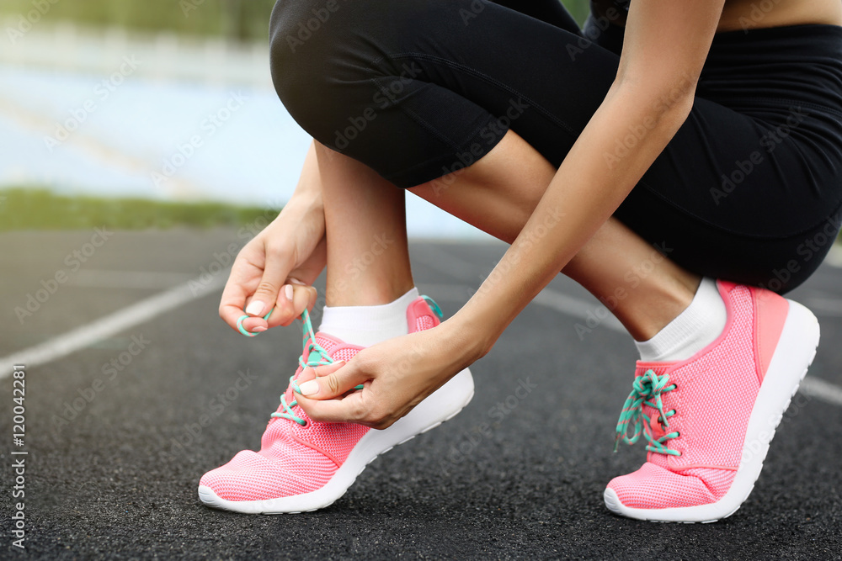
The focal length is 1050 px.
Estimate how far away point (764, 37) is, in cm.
90.3
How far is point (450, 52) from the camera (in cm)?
83.7
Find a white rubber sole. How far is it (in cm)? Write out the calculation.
Location: (363, 452)
Edge pixels: (211, 507), (471, 391)
Span in pixels = √((471 - 211)² + (507 - 391)²) = 285 px
True span ≈ 24.2 cm
Depth = focal length × true span / span in pixels = 1050 × 24.2 / 285 = 89.2 cm
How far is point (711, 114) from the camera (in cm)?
86.4
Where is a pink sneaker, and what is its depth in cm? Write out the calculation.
Location: (320, 445)
Edge pixels: (209, 505), (466, 369)
Span in pixels = √((466 - 209)² + (505 - 369)²) = 291 px
True span ≈ 24.3 cm
Depth = focal length × true span / span in pixels = 1050 × 24.3 / 291 = 87.7 cm
